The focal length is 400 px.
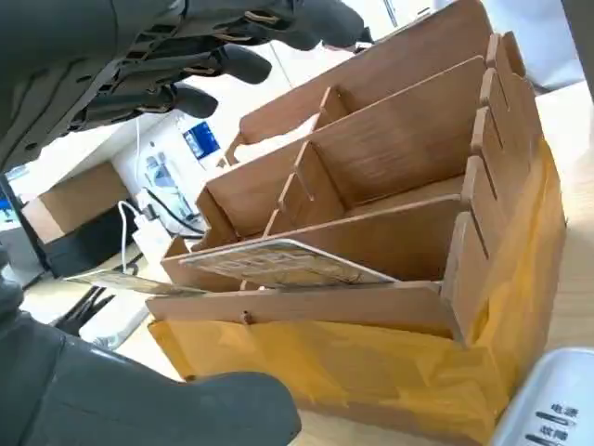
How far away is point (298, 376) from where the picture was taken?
18.1 centimetres

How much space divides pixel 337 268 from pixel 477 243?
0.04 m

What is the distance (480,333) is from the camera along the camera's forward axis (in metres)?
0.12

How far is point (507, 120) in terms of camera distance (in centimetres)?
16.9

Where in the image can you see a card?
[283,265]

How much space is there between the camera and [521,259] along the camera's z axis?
15.5cm

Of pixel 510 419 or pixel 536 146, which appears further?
pixel 536 146

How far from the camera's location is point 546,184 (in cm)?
19.7

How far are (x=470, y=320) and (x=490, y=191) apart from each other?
47mm

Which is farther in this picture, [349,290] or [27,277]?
[27,277]

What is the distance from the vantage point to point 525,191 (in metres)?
0.18

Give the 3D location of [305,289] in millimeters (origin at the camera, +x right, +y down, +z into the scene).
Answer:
(3, 25, 151)

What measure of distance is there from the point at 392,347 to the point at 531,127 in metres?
0.13

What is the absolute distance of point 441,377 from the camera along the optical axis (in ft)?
0.43

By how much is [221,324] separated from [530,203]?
0.485ft

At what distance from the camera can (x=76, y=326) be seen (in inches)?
14.75

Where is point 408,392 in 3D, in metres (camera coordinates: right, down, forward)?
(0.040, 0.060, 0.146)

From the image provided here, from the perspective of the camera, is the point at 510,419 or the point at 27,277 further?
the point at 27,277
